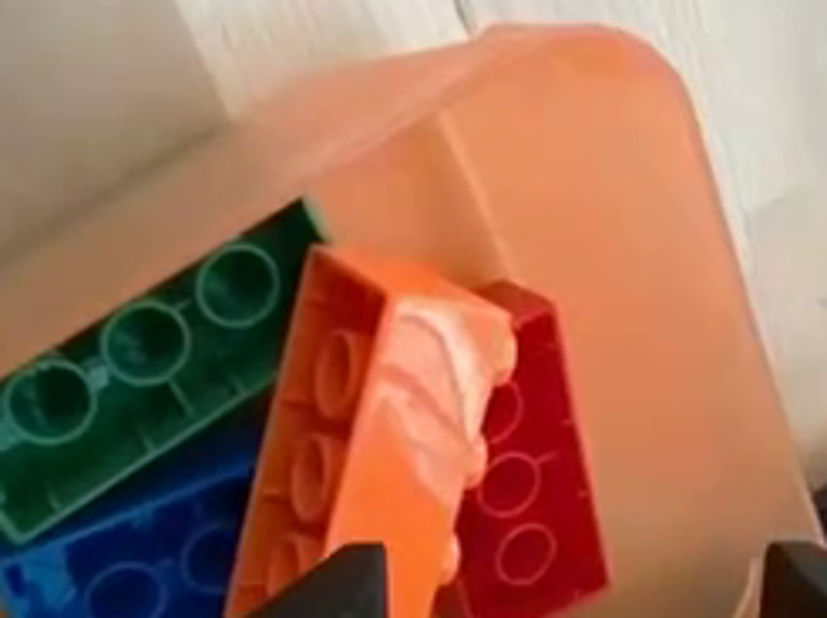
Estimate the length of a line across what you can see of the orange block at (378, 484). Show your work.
True span ≈ 3.1 cm
Edge pixels: (258, 454), (457, 504)
Apparent span = √((457 - 258)² + (504 - 454)²) = 205 px
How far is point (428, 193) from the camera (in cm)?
19.8
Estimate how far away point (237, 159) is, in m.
0.162
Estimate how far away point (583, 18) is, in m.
0.203
